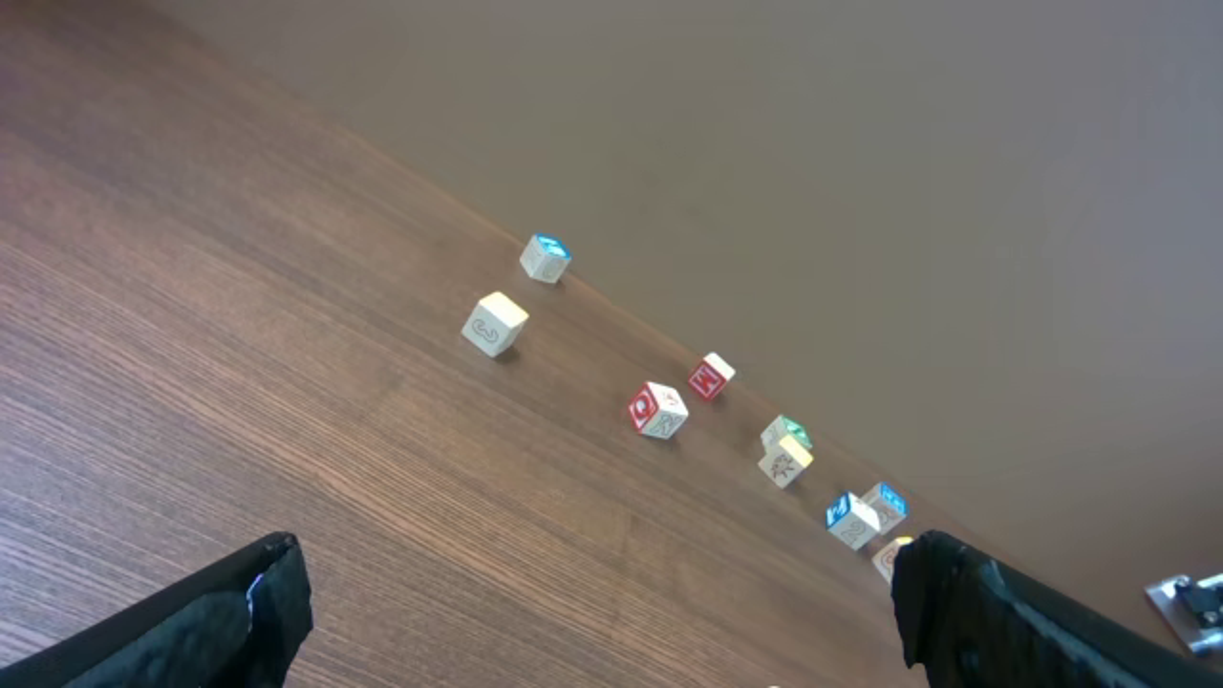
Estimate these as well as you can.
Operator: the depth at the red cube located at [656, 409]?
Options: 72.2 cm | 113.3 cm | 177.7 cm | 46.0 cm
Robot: 46.0 cm
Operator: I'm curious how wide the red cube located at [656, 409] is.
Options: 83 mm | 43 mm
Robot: 43 mm
